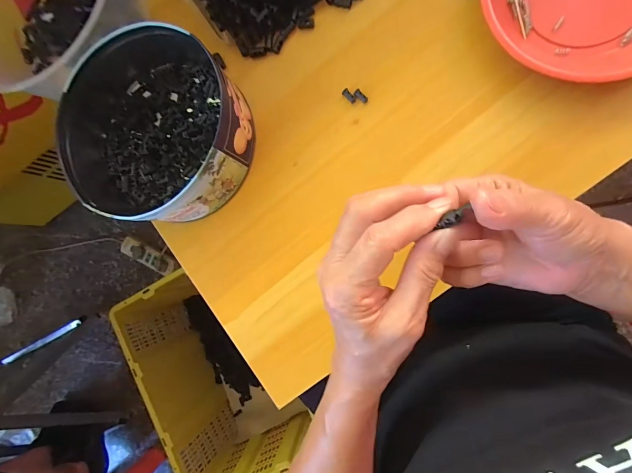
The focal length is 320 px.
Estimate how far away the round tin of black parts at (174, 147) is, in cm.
34.6
